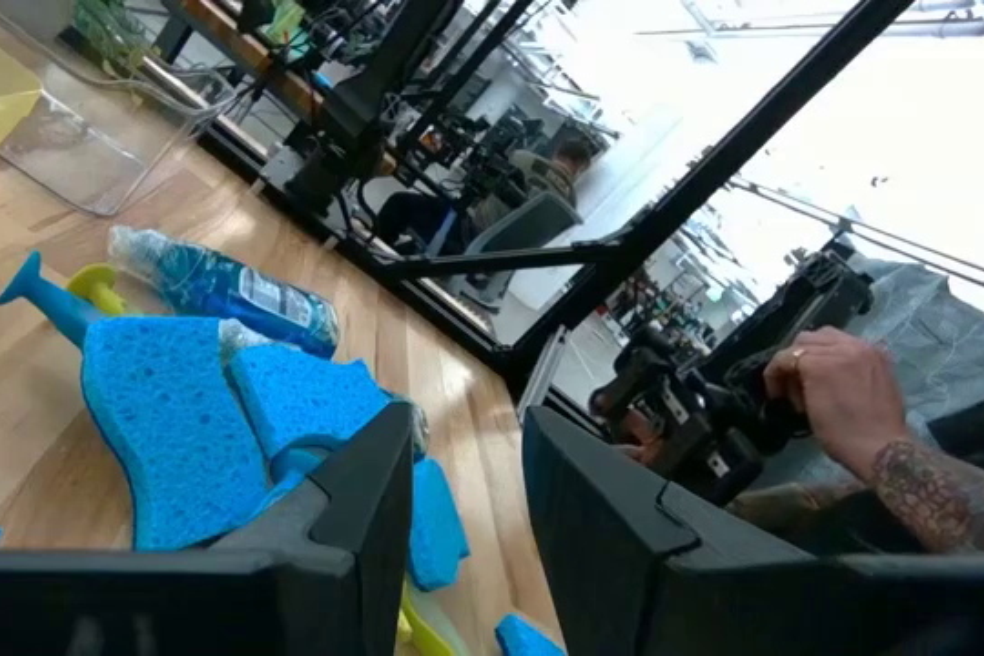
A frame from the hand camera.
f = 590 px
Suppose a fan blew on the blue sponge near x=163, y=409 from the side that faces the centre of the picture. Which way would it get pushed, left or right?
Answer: left
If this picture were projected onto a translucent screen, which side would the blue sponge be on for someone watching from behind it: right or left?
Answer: right
